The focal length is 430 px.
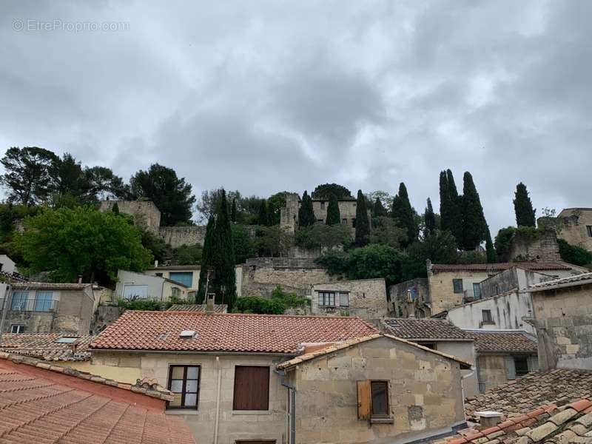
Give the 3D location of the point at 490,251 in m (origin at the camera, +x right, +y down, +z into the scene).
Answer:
(22.30, 3.43, 48.84)

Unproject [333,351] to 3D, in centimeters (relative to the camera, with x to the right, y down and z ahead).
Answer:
(105, 362, 1196)

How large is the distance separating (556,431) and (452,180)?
5681 centimetres

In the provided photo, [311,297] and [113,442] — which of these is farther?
[311,297]

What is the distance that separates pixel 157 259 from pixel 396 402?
48.0 metres

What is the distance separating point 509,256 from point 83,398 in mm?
51438

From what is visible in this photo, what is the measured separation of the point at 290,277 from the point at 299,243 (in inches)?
347

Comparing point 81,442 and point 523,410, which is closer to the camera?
point 81,442

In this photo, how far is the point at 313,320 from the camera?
1739 cm

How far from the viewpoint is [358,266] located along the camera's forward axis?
157 feet

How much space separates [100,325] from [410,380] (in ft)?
84.2

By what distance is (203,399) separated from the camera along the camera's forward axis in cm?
1348

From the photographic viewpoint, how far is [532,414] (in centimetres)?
738

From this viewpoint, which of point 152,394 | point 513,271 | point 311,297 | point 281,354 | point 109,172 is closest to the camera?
point 152,394

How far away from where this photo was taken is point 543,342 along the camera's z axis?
1248 centimetres

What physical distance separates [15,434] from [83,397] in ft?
13.1

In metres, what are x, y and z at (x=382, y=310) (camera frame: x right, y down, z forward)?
(8.74, 8.89, 42.94)

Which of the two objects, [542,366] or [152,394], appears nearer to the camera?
[152,394]

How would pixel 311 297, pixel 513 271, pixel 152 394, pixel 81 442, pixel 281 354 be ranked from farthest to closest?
pixel 311 297, pixel 513 271, pixel 281 354, pixel 152 394, pixel 81 442

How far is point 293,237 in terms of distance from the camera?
58188 millimetres

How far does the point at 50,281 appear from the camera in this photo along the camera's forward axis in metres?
38.1

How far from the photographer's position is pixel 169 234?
211 feet

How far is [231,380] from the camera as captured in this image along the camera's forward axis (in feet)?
45.4
